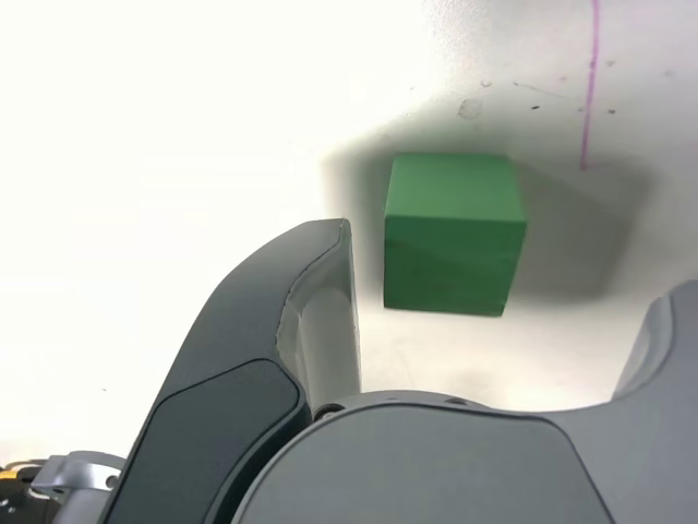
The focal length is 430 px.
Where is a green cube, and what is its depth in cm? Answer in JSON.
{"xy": [453, 236], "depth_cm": 12.0}
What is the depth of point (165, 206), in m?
0.185
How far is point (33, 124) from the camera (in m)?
0.168
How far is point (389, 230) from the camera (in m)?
0.123
